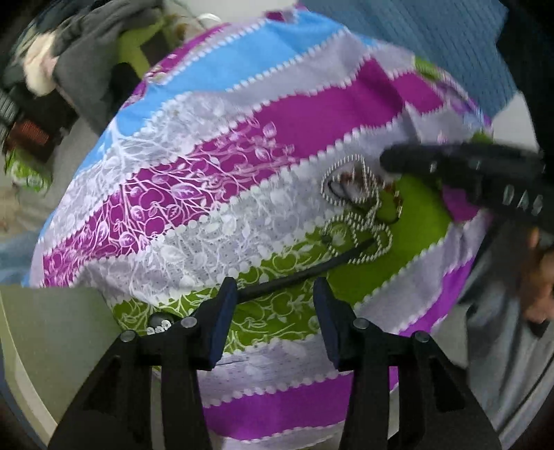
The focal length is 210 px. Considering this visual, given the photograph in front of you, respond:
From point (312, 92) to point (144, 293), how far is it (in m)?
0.22

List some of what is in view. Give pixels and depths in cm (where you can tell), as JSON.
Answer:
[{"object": "striped cloth", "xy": [242, 194], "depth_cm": 15.3}, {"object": "black cord", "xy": [305, 273]}]

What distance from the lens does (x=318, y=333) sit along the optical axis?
0.410 feet

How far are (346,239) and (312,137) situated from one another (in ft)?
0.28

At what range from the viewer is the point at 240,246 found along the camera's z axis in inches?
5.69

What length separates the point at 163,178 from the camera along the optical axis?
0.502 feet

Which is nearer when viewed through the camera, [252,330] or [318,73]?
[252,330]

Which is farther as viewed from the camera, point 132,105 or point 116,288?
point 132,105

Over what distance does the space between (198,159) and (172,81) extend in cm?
11.1

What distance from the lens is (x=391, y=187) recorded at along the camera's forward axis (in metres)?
0.15

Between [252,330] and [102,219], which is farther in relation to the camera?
[102,219]

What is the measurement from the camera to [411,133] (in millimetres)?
141

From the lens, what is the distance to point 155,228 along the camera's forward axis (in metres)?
0.14

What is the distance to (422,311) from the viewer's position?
0.408 ft

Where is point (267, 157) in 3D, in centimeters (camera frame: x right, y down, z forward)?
(-0.5, -5.5, 16.0)

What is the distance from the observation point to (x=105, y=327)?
113 mm

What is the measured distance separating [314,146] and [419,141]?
0.09 meters

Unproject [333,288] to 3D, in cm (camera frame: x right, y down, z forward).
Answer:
(4.0, 4.1, 13.7)
